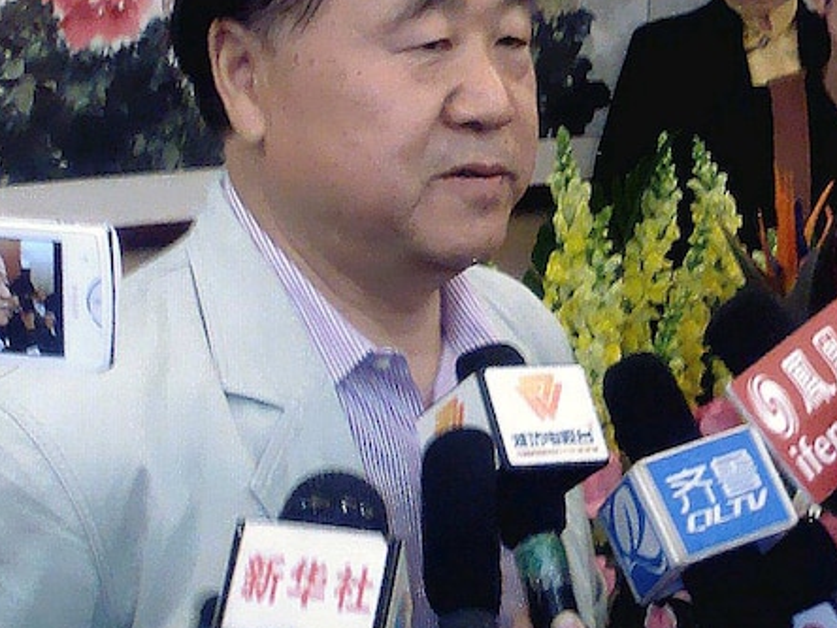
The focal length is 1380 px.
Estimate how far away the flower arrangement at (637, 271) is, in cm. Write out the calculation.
Edges: (698, 146), (698, 406)
Actual size ~ 20.4 cm
Size in pixels = 406 - 146 = 260 px
Depth = focal length * actual size / size in pixels = 1380 * 20.4 / 260 = 108.3 cm
